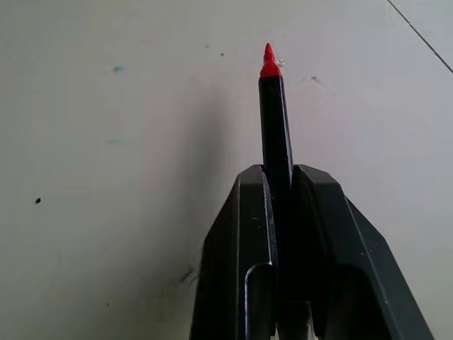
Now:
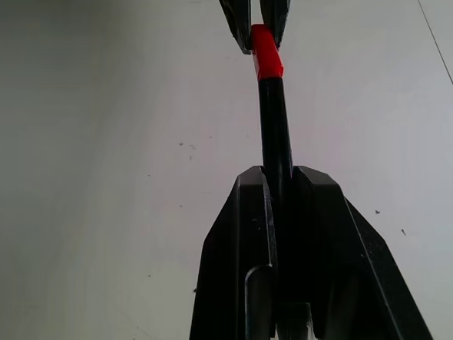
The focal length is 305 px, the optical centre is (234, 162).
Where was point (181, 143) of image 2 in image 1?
[8, 46]
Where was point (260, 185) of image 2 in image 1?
on the gripper
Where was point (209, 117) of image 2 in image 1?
[45, 14]
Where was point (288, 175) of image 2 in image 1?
on the gripper
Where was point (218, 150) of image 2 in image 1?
[62, 45]
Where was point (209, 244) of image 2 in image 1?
on the gripper
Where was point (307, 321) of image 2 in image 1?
on the gripper
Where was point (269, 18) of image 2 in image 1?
moved
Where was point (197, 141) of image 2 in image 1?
[31, 40]
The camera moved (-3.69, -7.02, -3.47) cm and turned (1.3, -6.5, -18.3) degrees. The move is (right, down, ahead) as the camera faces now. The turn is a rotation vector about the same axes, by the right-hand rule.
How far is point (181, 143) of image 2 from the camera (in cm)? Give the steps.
Same point in image 1: (8, 46)
Lens distortion: small
Without the rotation = (8, 46) rotated by (-1.3, 6.5, 18.3) degrees = (101, 6)
Shift in y = 6 - 143 = -137 px
Pixels from centre = 6 - 162 = -156 px
Depth = (focal length × move down - pixels from centre × move ahead) / shift = (305 × (-7.02) - (-156) × (-3.47)) / (-137) = (-2141.1 - 541.32) / (-137) = -2682.42 / (-137) = 19.6 cm
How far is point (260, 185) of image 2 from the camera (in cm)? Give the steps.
Same point in image 1: it moves with the camera, so can't triangulate
Depth ≈ 7.5 cm
